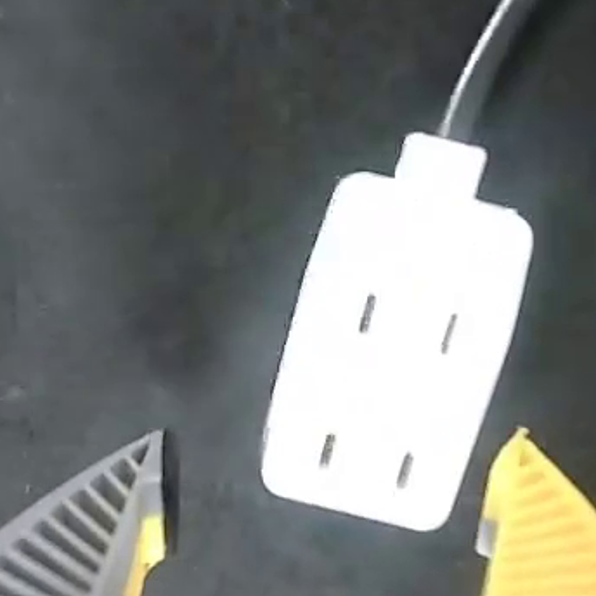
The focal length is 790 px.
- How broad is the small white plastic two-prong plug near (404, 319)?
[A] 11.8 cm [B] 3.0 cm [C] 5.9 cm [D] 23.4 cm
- [B] 3.0 cm
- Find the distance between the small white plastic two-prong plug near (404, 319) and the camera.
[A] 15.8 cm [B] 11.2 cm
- [B] 11.2 cm
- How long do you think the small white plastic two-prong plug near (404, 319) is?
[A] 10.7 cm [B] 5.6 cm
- [B] 5.6 cm
